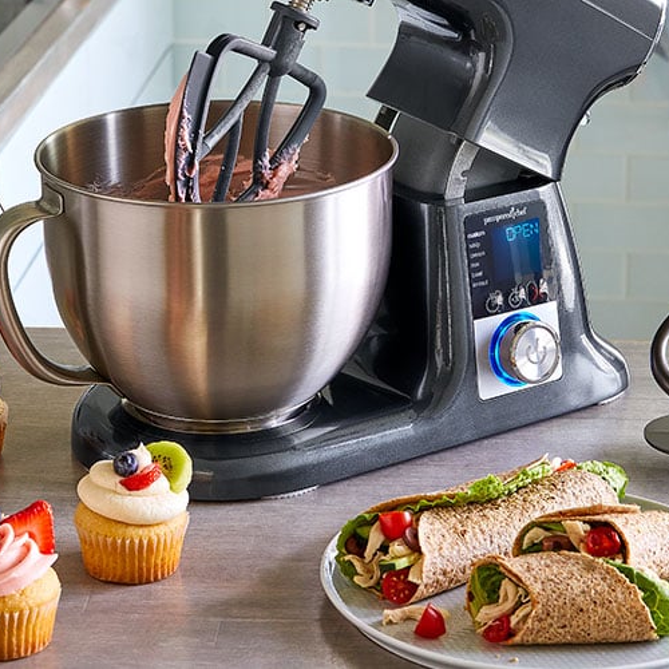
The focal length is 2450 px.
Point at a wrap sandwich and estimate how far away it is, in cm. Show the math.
Location: (460, 525)
Endpoints: (340, 570), (618, 466)
Size in the image = sqrt((618 - 340)**2 + (570 - 466)**2) = 297 px
True size ~ 18.0 cm
Distance from the camera = focal length * true size / size in the image = 2450 * 18.0 / 297 = 148.5 cm
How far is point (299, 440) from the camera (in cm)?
161.7
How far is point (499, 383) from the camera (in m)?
1.698
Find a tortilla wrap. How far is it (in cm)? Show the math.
Location: (487, 526)
Endpoints: (353, 580), (602, 478)
Size in the image = sqrt((602 - 353)**2 + (580 - 478)**2) = 269 px
True size ~ 16.3 cm
Distance from the camera = focal length * true size / size in the image = 2450 * 16.3 / 269 = 148.5 cm
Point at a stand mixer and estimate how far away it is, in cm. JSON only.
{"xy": [443, 117], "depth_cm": 170.0}
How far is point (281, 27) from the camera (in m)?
1.603
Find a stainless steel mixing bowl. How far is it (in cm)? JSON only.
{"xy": [204, 273], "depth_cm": 154.3}
